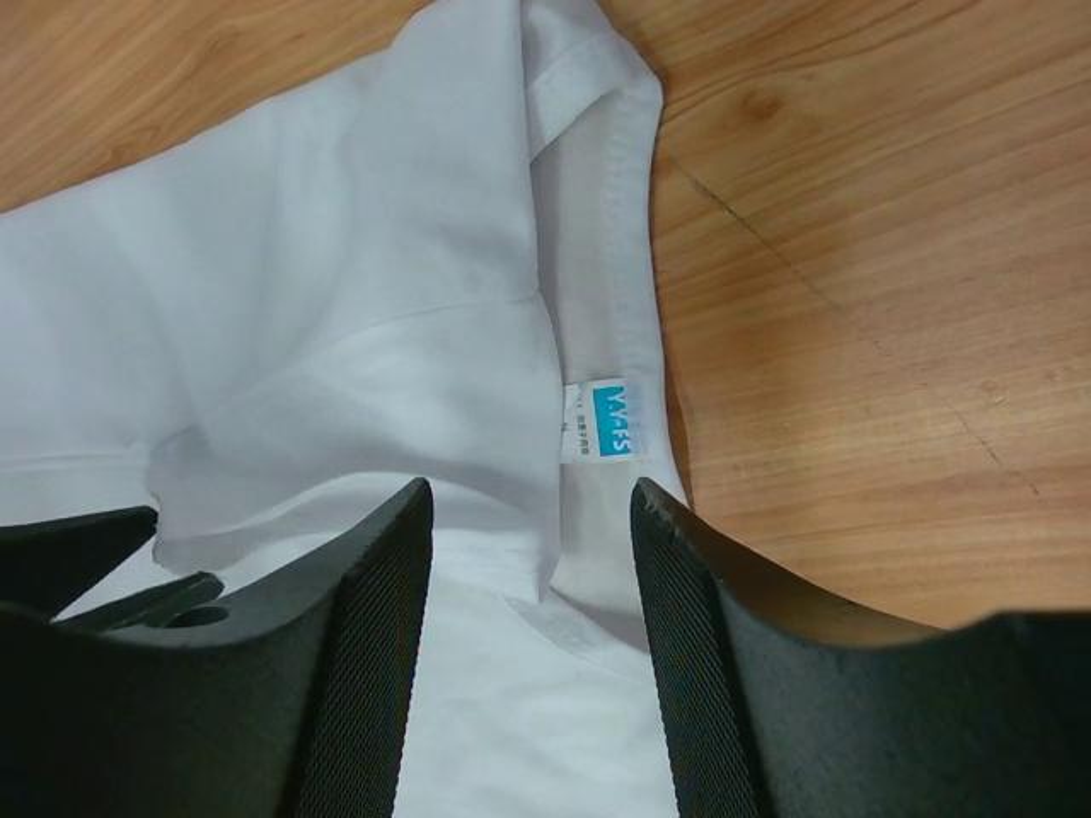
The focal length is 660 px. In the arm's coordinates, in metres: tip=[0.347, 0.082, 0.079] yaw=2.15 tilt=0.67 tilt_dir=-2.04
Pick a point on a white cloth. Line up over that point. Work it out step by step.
White cloth: at (338, 299)
Where the gripper would land: (602, 423)
Gap right in the picture ~ -0.092 m
Gap up in the picture ~ 0.033 m
Picture right, in the arm's axes = (cos(yaw), sin(yaw)) = (cos(2.15), sin(2.15)) = (-0.547, 0.837)
Picture up, in the arm's axes = (-sin(yaw), cos(yaw)) = (-0.837, -0.547)
Move = gap right * picture right + gap up * picture up = -0.092 * (-0.547, 0.837) + 0.033 * (-0.837, -0.547) = (0.023, -0.095) m
New position = tip + move = (0.347, 0.082) + (0.023, -0.095) = (0.370, -0.013) m
Distance to move = sqrt(0.023**2 + (-0.095)**2) = 0.098 m
Already lined up (within 0.02 m)? 0.098 >= 0.02, so no
